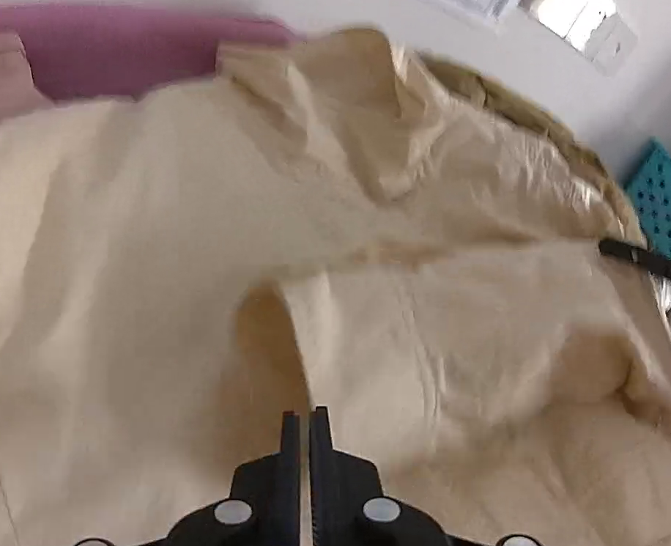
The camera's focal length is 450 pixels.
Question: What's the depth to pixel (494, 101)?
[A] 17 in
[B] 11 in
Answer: A

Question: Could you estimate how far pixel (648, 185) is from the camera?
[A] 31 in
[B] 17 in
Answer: A

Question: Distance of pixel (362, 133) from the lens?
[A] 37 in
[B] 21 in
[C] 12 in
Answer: C

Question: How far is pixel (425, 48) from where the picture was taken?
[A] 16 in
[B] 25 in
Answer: A

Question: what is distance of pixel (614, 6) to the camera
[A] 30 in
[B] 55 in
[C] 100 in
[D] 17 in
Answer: D

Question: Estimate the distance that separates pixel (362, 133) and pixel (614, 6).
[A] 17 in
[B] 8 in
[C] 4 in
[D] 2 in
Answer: A

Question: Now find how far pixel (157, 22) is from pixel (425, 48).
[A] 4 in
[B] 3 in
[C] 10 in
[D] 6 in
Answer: C

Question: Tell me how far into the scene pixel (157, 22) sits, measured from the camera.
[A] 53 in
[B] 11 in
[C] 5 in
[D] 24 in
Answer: B

